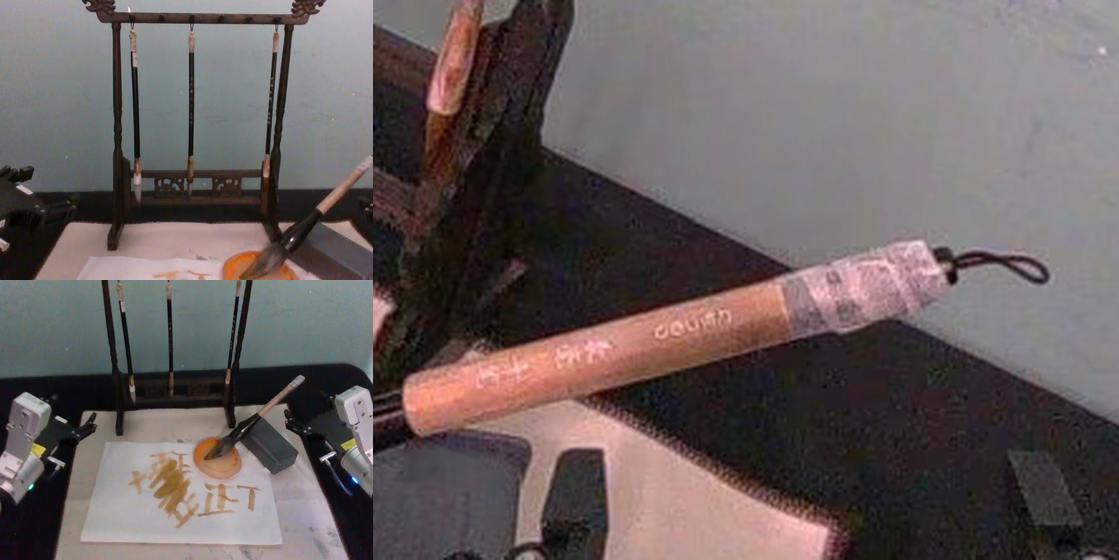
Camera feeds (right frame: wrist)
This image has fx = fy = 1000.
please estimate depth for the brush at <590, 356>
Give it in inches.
8.3 inches
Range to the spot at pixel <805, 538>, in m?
0.341 meters
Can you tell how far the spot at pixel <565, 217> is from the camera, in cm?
45.0 centimeters
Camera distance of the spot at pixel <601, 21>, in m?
0.464 meters
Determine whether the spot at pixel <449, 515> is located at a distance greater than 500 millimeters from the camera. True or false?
false
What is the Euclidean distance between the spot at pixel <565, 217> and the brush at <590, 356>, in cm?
24.7 centimeters
